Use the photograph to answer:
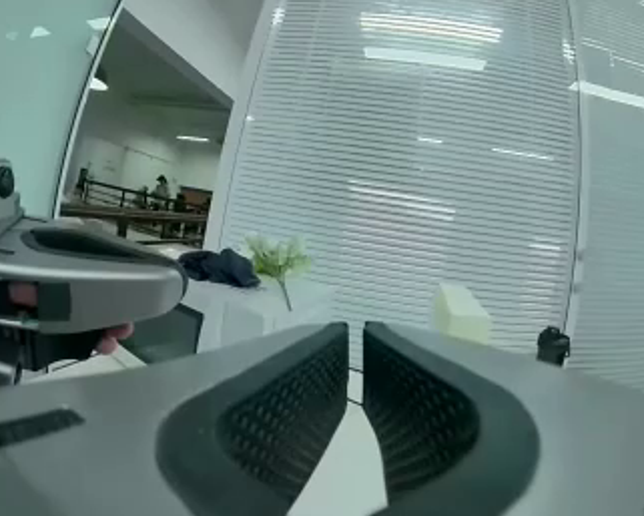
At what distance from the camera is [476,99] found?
29.70 inches

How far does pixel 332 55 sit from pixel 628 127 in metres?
1.048

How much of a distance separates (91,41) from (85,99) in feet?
0.902

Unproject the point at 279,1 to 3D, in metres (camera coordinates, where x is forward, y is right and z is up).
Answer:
(0.837, -0.182, 0.902)

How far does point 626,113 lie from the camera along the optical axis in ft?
2.056

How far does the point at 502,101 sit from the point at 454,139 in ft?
0.686

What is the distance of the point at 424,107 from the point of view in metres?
0.793

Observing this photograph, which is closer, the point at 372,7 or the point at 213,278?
the point at 213,278

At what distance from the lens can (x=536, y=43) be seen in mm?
679

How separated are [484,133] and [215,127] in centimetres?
314.0

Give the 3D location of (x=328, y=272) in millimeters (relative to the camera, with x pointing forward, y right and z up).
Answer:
(895, 17, -42)

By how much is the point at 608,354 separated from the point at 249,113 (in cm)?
140.9

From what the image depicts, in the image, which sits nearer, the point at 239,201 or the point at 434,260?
the point at 434,260

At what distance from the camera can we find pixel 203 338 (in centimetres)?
52.5

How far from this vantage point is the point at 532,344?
791 mm

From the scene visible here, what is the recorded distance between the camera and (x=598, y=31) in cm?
60.2

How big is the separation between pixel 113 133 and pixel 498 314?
14.018 ft

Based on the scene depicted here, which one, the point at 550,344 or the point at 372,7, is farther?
the point at 372,7

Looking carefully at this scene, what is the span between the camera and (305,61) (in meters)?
0.857

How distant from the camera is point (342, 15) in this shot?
81.5cm

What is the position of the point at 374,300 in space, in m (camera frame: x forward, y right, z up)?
(0.874, 0.147, -0.123)
